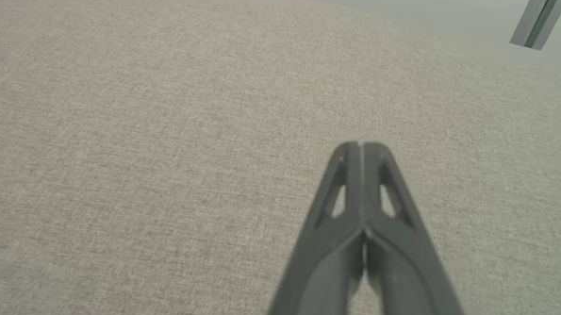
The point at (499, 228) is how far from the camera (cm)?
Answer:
24.5
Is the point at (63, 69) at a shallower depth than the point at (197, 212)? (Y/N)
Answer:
N
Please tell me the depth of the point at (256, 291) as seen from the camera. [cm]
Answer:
21.2
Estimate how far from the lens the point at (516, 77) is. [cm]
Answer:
38.3
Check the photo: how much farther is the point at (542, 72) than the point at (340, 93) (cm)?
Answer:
7.9
